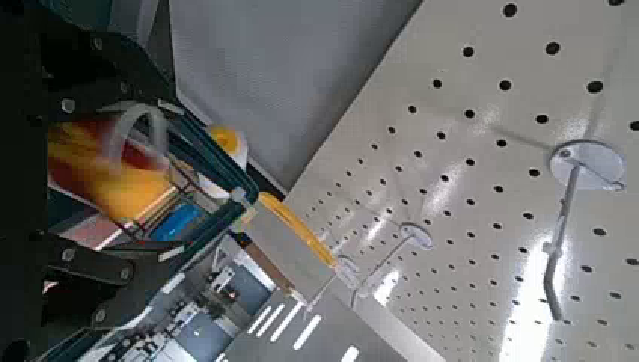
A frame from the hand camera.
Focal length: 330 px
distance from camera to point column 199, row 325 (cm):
439.8
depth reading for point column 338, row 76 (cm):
30.6
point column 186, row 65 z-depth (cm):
46.7
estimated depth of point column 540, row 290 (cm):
28.3
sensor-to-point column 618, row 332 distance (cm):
26.1
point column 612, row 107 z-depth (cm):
16.6
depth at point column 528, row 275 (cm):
28.0
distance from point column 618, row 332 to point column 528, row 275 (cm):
7.4
